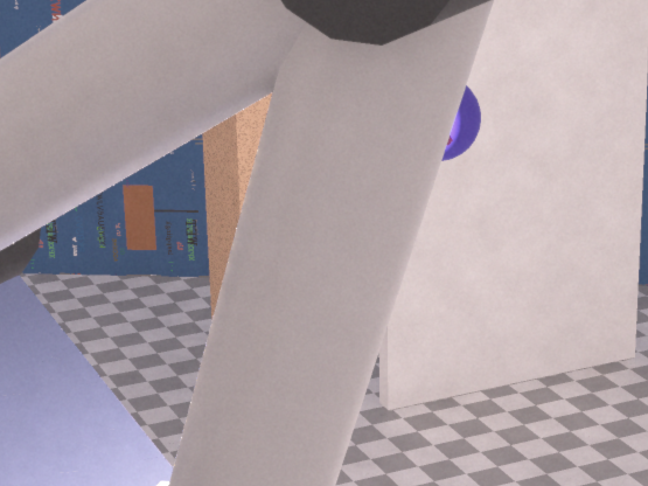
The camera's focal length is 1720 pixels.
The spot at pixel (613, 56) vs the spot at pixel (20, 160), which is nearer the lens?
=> spot at pixel (20, 160)
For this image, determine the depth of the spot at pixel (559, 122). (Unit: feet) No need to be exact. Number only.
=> 9
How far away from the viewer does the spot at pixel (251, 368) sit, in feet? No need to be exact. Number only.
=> 2
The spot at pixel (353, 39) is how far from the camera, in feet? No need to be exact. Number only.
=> 2
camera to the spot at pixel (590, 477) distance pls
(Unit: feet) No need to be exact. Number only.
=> 9
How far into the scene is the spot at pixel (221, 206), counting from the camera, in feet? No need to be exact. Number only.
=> 7
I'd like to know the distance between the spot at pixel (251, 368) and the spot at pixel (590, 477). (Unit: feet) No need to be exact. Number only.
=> 7
